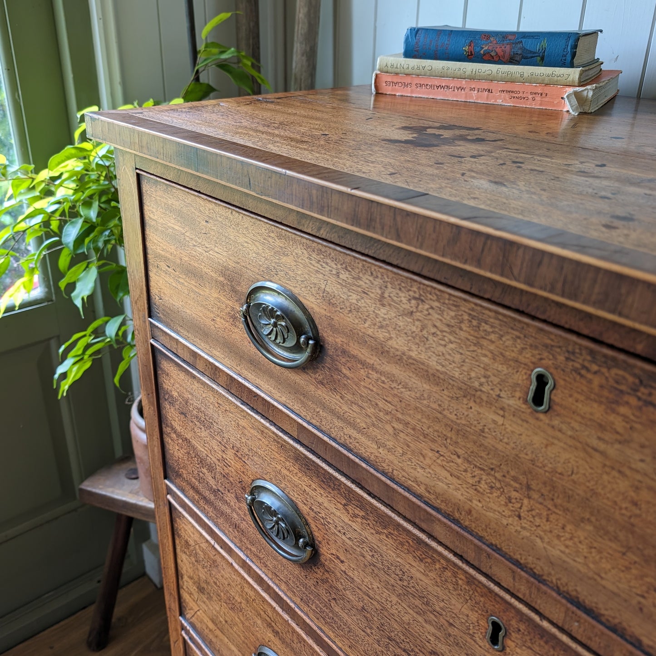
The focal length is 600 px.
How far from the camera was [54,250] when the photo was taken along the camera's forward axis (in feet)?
3.53

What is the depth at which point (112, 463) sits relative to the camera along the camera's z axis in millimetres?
1344

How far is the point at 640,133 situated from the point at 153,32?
0.91 meters

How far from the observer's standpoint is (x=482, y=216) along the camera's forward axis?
1.13 ft

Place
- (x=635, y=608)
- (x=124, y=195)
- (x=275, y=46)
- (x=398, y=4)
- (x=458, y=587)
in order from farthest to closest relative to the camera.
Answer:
(x=275, y=46), (x=398, y=4), (x=124, y=195), (x=458, y=587), (x=635, y=608)

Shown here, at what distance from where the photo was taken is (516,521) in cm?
39

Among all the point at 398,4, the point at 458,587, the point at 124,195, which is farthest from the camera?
the point at 398,4

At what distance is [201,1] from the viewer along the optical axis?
1.14 metres

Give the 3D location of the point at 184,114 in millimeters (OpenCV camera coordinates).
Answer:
(-149, -223, 625)

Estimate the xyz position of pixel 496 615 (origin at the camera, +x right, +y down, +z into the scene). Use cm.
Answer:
(12, 20, 42)

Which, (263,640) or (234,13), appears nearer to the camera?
(263,640)

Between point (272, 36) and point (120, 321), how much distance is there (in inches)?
26.1

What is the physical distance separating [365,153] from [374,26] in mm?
657

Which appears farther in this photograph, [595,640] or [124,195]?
[124,195]

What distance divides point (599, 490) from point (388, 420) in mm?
154

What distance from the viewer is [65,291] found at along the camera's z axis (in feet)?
4.16

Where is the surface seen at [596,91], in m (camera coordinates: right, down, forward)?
(0.30, -0.27, 0.68)

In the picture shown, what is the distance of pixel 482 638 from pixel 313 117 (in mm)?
512

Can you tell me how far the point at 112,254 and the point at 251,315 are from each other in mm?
877

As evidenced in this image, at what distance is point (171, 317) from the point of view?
0.66 m

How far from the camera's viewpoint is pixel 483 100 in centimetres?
72

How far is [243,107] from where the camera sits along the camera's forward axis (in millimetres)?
679

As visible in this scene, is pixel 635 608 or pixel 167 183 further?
pixel 167 183
